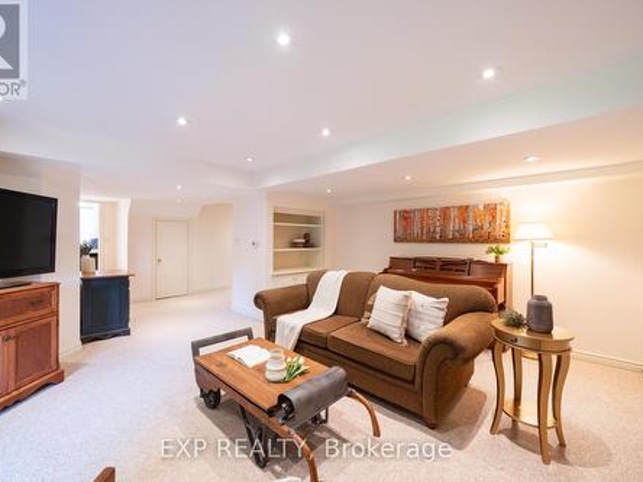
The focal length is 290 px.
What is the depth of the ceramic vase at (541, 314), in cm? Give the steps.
Opposite edges: (540, 294), (540, 333)
Actual span ≈ 25.4 cm
Span in the image = 333 - 294 = 39 px
Depth = focal length × actual span / span in the image = 290 × 25.4 / 39 = 188.9 cm
